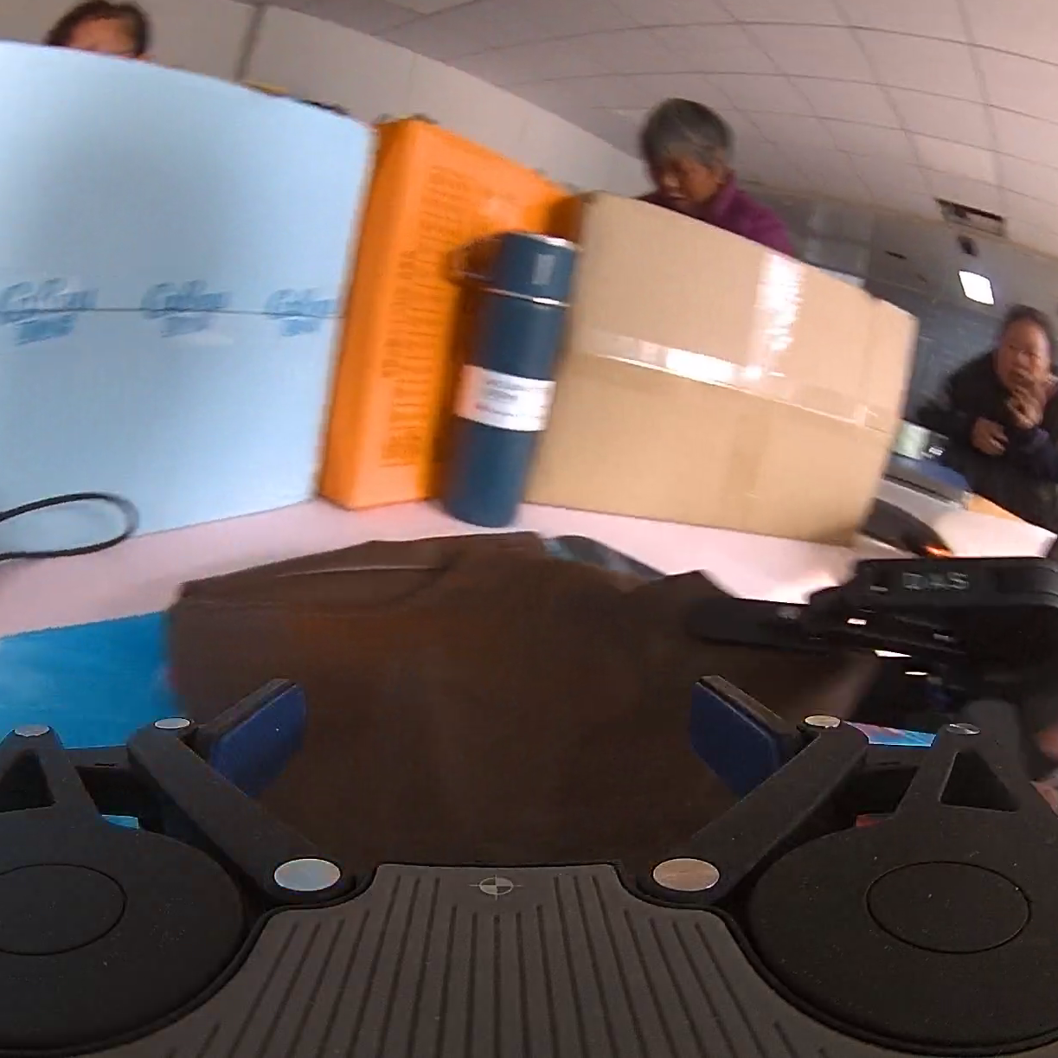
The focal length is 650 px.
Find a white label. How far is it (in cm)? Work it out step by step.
Position in the image: (498, 400)
Opposite edges: (458, 391), (549, 409)
Span in pixels = √((549 − 458)² + (409 − 391)²) = 93 px
True span ≈ 7.0 cm
Distance from the camera = focal length × true span / span in pixels = 650 × 7.0 / 93 = 48.9 cm
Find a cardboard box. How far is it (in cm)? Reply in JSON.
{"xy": [441, 193], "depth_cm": 42.4}
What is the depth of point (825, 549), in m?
0.647
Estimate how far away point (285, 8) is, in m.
2.905
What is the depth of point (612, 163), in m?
4.910
